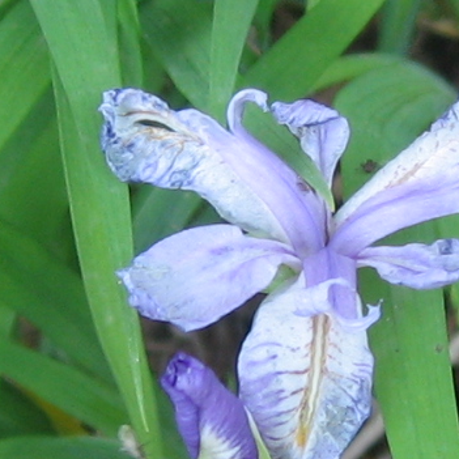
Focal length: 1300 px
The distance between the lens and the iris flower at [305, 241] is 18.3cm.
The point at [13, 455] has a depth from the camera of 21.5cm.
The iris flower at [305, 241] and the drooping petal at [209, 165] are 1.7cm apart.
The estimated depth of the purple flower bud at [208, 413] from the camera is 16.9cm.
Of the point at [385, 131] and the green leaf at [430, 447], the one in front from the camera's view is the green leaf at [430, 447].
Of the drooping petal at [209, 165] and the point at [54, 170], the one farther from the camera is the point at [54, 170].
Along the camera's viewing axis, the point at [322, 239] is 18.4cm out.
